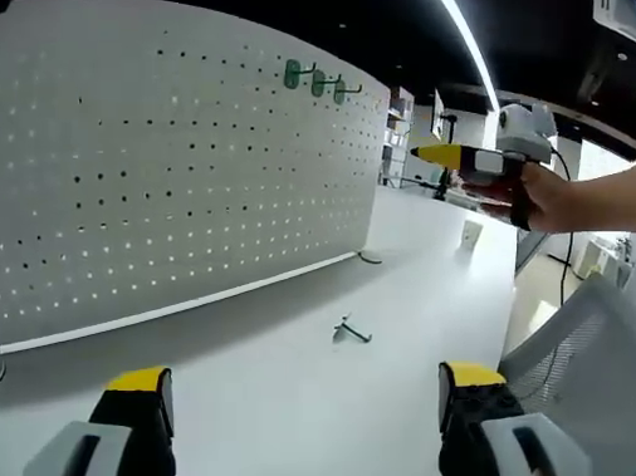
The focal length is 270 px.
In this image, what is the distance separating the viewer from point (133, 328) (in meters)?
0.25

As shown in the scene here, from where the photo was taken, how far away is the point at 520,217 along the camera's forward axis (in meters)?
0.27

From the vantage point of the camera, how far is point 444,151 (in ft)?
0.82

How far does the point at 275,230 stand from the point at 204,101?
0.21m

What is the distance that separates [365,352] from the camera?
11.56 inches

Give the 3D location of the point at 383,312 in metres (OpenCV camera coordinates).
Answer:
(0.100, 0.111, 0.383)

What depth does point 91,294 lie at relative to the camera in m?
0.21

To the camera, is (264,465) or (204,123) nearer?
(264,465)

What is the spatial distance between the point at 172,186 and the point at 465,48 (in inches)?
166.32

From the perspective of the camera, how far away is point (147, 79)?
189mm

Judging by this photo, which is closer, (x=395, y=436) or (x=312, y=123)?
(x=395, y=436)

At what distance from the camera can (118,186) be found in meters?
0.21

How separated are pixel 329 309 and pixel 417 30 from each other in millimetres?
3785

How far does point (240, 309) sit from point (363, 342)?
16.7cm

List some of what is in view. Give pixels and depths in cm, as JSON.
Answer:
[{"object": "white pegboard mounting plate", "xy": [162, 177], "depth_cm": 24.2}, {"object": "small loose metal hook", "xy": [350, 330], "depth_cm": 32.3}, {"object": "white table", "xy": [274, 416], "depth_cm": 19.3}]

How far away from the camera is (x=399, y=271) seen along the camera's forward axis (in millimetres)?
535

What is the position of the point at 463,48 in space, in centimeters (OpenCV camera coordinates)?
(211.1, -270.6, 264.6)

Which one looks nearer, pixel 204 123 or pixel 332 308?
pixel 204 123
